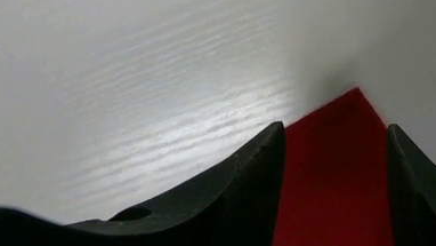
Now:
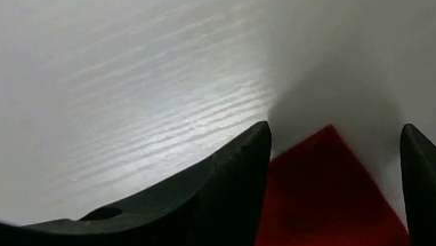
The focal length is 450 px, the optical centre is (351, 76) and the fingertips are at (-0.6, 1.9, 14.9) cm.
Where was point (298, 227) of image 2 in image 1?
[325, 176]
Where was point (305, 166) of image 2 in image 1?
[332, 123]
